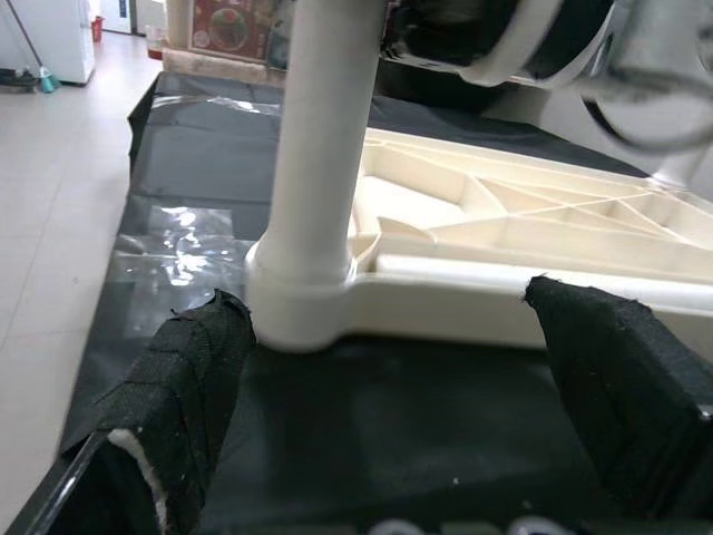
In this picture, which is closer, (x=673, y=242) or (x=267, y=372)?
(x=267, y=372)

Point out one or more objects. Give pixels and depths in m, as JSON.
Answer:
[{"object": "corner socket", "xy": [299, 299], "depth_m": 0.214}]

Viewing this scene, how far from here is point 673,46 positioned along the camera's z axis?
158mm

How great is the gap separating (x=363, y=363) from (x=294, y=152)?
0.110 meters

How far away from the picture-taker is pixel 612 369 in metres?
0.075

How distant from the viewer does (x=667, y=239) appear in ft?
1.017

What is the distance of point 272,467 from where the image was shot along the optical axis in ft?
0.562

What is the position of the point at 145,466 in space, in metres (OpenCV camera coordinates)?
(-0.030, 0.028, 0.060)

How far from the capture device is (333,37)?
0.562 feet

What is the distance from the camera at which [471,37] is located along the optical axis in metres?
0.149

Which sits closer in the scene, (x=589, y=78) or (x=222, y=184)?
(x=589, y=78)

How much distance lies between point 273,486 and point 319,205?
0.116m

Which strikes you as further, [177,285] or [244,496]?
[177,285]

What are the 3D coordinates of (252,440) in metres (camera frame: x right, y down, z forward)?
(-0.045, 0.072, 0.179)

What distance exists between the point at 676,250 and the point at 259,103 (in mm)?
566

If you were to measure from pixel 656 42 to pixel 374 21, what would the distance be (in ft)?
0.332

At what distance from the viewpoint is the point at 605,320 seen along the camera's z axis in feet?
0.258

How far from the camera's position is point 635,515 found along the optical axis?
0.067m
